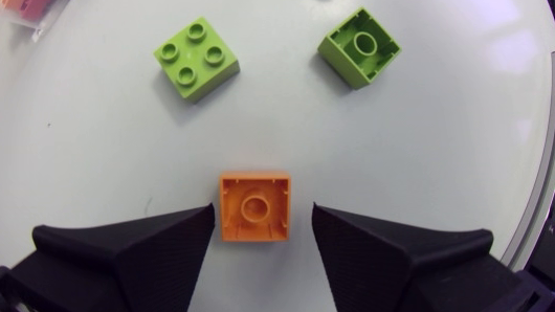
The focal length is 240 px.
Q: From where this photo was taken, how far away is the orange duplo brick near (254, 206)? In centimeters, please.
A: 11.1 cm.
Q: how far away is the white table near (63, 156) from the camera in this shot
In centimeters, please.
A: 11.4 cm.
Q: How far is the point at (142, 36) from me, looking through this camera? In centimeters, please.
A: 11.4 cm.
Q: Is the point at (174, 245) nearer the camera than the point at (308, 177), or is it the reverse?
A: The point at (174, 245).
